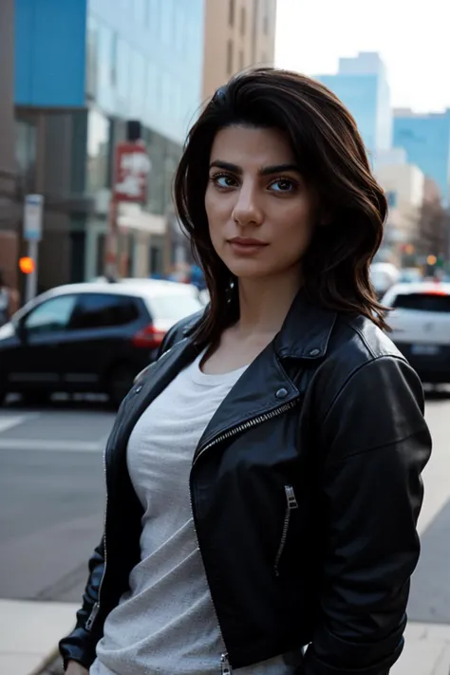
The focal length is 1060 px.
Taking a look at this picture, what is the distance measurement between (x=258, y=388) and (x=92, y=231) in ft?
105

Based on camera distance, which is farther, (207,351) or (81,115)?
(81,115)

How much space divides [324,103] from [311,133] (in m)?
0.07

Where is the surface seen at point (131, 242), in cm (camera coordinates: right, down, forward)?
(-326, -331, 3709)

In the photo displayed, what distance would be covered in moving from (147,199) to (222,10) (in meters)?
15.7

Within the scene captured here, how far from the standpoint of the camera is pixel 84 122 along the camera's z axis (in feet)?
104

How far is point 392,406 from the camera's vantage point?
1646 millimetres

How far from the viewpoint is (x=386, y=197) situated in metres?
1.96

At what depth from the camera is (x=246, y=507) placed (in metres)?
1.69

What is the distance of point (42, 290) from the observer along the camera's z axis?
106 feet

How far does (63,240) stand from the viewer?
3244 cm

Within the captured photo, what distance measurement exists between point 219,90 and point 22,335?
11.9m

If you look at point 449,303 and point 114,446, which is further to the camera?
point 449,303

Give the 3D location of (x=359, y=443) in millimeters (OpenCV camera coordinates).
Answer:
(206, 163, 1632)

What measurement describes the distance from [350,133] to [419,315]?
13438 mm

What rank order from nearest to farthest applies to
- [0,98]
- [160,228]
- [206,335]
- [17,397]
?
[206,335], [17,397], [0,98], [160,228]

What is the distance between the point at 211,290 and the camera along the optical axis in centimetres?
226

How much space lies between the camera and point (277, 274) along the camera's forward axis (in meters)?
1.95

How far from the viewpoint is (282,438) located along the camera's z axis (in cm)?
170

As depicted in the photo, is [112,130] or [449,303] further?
[112,130]

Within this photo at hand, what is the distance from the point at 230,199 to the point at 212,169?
0.25ft

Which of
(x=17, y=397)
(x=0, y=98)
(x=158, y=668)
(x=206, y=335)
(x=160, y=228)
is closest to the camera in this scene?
(x=158, y=668)

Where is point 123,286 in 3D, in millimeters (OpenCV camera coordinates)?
(-1284, -651, 13523)
